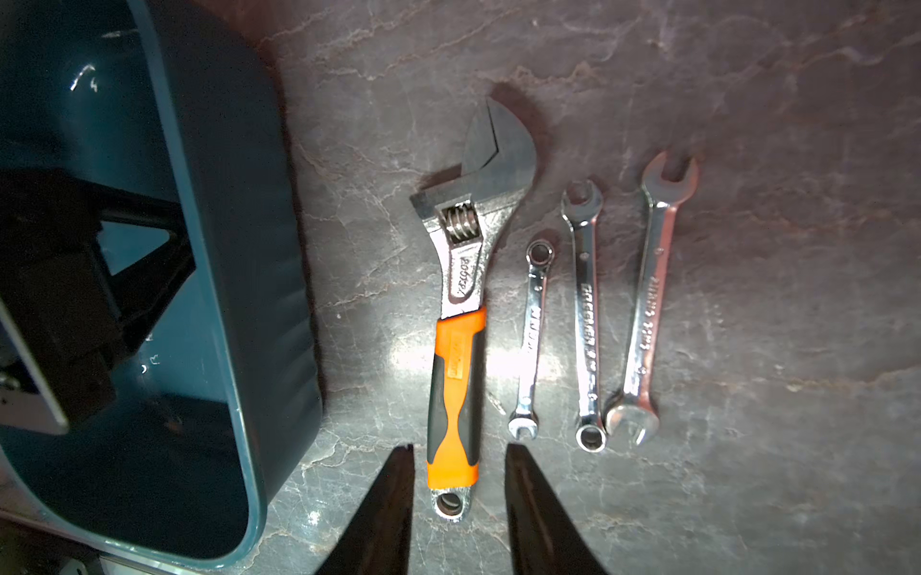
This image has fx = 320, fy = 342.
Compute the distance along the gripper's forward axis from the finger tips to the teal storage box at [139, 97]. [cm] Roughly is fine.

Estimated 13 cm.

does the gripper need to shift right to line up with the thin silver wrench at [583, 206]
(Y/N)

Y

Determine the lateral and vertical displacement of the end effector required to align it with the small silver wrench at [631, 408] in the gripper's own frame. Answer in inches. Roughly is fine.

Go 3 in to the right and 1 in down.

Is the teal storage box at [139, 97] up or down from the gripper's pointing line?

In the gripper frame, the vertical direction toward the teal storage box at [139, 97] is up.

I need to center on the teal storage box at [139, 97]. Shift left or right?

From what I can see, left.

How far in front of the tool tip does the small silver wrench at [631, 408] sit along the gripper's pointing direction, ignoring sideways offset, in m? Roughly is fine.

0.05 m or so.

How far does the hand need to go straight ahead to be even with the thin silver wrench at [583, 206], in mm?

Around 74 mm to go.

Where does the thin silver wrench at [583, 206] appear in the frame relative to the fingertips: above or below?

In the frame, the thin silver wrench at [583, 206] is above the fingertips.

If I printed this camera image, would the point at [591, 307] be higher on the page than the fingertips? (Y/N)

Y.

